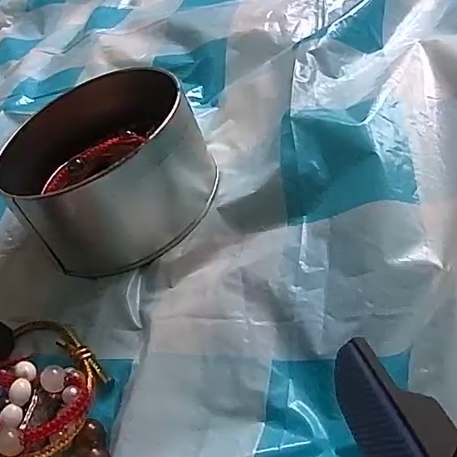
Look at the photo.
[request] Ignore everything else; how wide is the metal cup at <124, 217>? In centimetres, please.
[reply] 8.6 centimetres
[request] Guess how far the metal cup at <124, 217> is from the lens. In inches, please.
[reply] 8.2 inches
